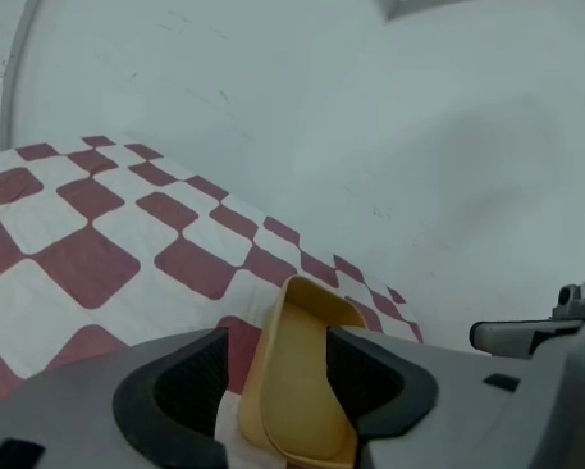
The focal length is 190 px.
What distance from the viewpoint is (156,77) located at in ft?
1.040

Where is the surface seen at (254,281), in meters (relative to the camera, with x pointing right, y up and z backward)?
(-0.048, -0.059, -0.234)

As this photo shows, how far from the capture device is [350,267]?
0.439 metres

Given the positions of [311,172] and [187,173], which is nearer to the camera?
[187,173]

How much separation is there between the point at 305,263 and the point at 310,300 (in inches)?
6.38

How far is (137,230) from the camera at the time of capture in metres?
0.183

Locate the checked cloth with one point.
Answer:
(59, 240)

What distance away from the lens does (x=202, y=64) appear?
0.359m

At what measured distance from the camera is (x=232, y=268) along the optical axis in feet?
0.753

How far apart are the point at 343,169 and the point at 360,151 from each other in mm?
82

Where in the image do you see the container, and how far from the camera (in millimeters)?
(296,381), 131 millimeters

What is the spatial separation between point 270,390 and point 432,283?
514 mm

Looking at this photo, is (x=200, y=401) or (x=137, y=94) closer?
(x=200, y=401)

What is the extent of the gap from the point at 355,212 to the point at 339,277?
311mm

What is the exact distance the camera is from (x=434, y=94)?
44.3cm

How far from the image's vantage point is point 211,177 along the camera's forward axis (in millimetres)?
577

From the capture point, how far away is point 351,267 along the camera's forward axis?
44.1 cm

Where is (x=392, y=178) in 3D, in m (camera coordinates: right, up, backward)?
(0.302, 0.167, -0.543)

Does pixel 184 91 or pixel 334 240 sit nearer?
pixel 184 91
